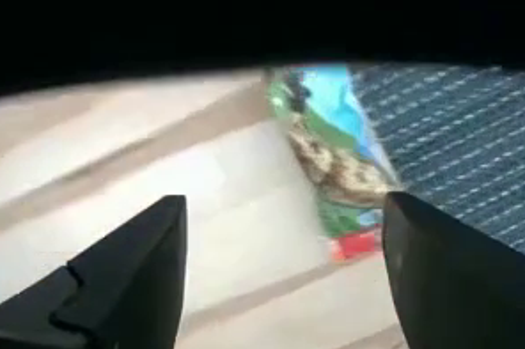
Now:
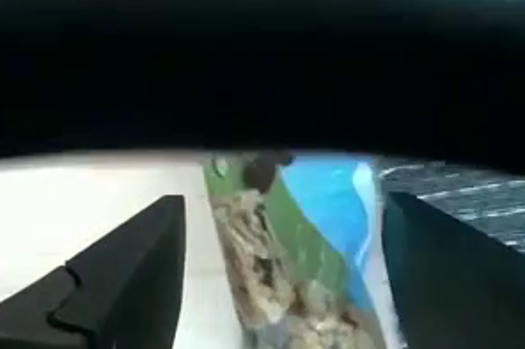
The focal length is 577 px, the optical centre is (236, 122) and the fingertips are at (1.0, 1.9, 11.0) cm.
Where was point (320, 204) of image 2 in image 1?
[334, 116]
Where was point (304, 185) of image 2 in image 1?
[321, 106]
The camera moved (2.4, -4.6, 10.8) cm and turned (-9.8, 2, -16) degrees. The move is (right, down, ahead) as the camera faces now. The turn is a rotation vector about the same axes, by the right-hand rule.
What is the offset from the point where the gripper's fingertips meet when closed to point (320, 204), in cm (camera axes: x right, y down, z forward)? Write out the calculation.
In image 1: (334, 116)
Lens distortion: small
Corrected for the turn = (334, 116) rotated by (9.8, -2, 16) degrees = (326, 43)
Disparity in y = 43 - 204 = -161 px
Pixels from centre = 43 - 122 = -79 px
Depth = (focal length · move down - pixels from centre · move ahead) / disparity = (577 · (-4.6) - (-79) · 10.8) / (-161) = (-2654.2 - (-853.2)) / (-161) = -1801 / (-161) = 11.2 cm
Right of the camera = (x - centre x) · depth / focal length = (320 - 236) · 11.2 / 577 = 1.6 cm
Down from the camera = (y - centre y) · depth / focal length = (204 - 122) · 11.2 / 577 = 1.6 cm
Offset = (right, down, depth) - fingertips = (1.6, 1.6, 11.2) - (1.0, 1.9, 11.0) = (0.6, -0.3, 0.2) cm
If I closed now, would that point be between the fingertips? yes
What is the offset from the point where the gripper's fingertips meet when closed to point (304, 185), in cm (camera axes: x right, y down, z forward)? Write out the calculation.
In image 1: (321, 106)
Lens distortion: small
Corrected for the turn = (321, 106) rotated by (9.8, -2, 16) degrees = (317, 29)
Disparity in y = 29 - 185 = -156 px
Pixels from centre = 29 - 122 = -93 px
Depth = (focal length · move down - pixels from centre · move ahead) / disparity = (577 · (-4.6) - (-93) · 10.8) / (-156) = (-2654.2 - (-1004.4)) / (-156) = -1649.8 / (-156) = 10.6 cm
Right of the camera = (x - centre x) · depth / focal length = (304 - 236) · 10.6 / 577 = 1.2 cm
Down from the camera = (y - centre y) · depth / focal length = (185 - 122) · 10.6 / 577 = 1.2 cm
Offset = (right, down, depth) - fingertips = (1.2, 1.2, 10.6) - (1.0, 1.9, 11.0) = (0.2, -0.7, -0.4) cm
If I closed now, would that point be between the fingertips? yes
